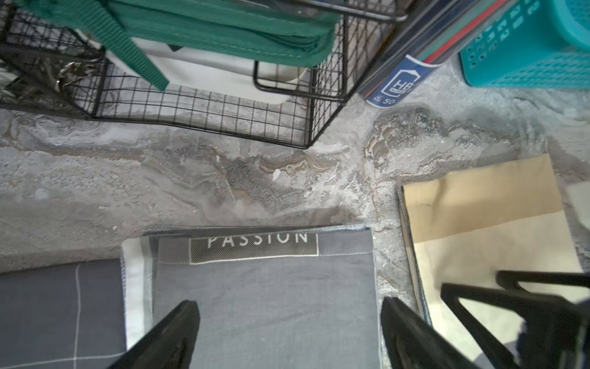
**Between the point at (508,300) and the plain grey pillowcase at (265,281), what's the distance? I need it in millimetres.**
Looks like 190 millimetres.

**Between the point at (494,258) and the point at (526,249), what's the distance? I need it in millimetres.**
Looks like 46 millimetres.

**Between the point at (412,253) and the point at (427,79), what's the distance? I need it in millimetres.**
Looks like 200 millimetres.

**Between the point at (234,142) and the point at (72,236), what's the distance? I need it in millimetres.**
Looks like 166 millimetres.

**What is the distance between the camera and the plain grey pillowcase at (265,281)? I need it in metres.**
Looks like 0.202 metres.

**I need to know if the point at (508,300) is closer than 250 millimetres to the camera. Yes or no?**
Yes

